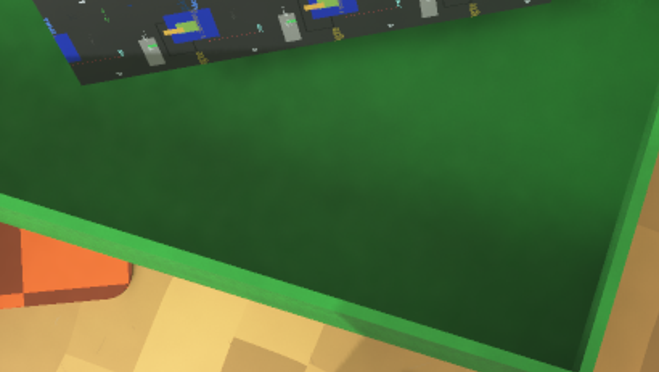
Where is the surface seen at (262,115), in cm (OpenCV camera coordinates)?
(-2.9, -3.1, 70.0)

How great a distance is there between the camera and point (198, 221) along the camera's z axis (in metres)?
0.69

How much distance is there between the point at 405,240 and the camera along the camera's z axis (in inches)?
26.93

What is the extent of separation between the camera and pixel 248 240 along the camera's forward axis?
2.269ft

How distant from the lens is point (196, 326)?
0.69 meters

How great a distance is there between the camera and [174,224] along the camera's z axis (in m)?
0.70

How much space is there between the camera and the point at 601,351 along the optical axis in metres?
0.67

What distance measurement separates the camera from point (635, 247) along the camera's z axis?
0.68 meters

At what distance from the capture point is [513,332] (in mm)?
673

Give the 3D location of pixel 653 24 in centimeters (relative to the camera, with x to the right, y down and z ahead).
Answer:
(13.9, -6.9, 68.8)

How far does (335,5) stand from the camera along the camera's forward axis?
0.63 meters
